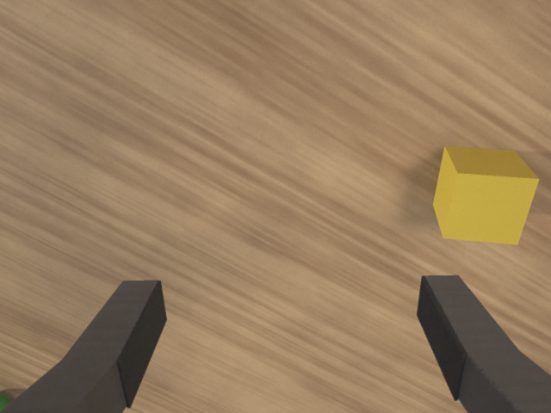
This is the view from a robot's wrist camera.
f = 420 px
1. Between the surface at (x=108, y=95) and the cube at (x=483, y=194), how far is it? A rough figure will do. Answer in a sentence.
Measured in 3D, the distance from the cube at (x=483, y=194) to the surface at (x=108, y=95) is 19 cm.
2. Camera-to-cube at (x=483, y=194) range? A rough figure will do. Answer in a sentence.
The distance from the camera to the cube at (x=483, y=194) comes out to 17 cm.
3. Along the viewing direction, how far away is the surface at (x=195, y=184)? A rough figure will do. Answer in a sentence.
The camera is separated from the surface at (x=195, y=184) by 24 cm.
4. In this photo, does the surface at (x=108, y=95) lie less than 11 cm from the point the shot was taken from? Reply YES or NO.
NO
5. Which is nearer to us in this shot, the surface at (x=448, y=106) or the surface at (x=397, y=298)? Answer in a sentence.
The surface at (x=448, y=106) and the surface at (x=397, y=298) differ in depth, and the closer of them is the surface at (x=448, y=106).
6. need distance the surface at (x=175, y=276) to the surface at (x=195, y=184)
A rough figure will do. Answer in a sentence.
The straight-line distance between the surface at (x=175, y=276) and the surface at (x=195, y=184) is 7 cm.
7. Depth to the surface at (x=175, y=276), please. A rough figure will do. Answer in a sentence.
The distance from the camera to the surface at (x=175, y=276) is 27 cm.
